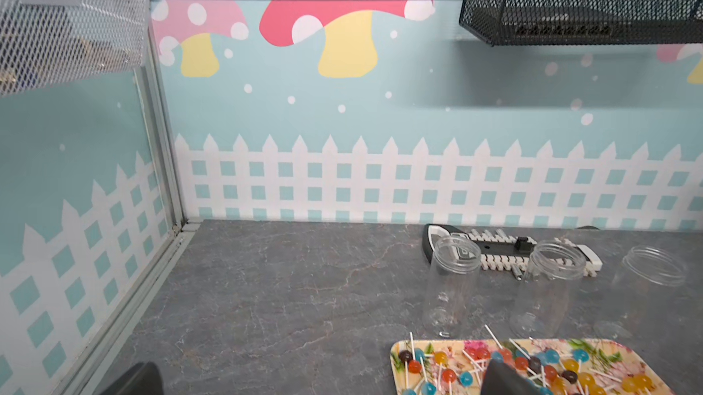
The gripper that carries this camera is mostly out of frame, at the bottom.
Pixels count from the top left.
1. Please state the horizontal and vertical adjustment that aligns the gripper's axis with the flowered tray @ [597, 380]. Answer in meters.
The in-plane displacement from the gripper axis to the flowered tray @ [597, 380] amounts to 0.31 meters right and 0.25 meters down.
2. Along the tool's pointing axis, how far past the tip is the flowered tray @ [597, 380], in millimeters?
Along the gripper's pointing direction, the flowered tray @ [597, 380] lies ahead of the fingertips by 181 millimeters.
